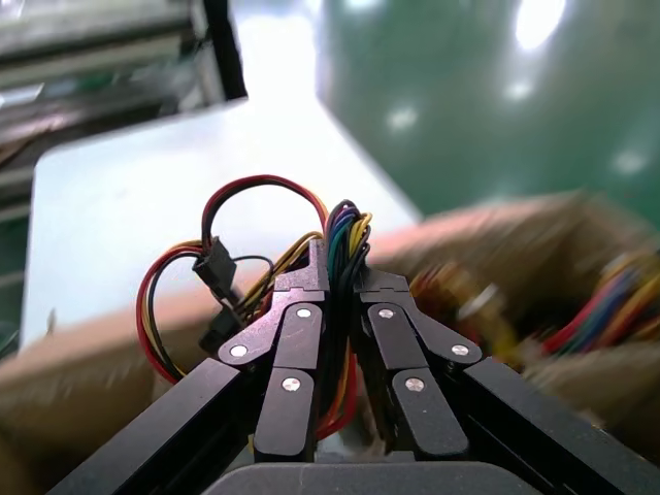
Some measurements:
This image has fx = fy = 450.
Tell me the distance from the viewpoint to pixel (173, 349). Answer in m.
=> 0.244 m.
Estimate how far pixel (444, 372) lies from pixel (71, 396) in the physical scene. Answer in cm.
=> 21.8 cm.
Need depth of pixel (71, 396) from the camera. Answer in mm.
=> 233 mm.
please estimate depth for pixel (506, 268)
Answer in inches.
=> 12.0 in.
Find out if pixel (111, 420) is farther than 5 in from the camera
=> Yes.
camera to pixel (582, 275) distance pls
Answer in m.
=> 0.302 m.
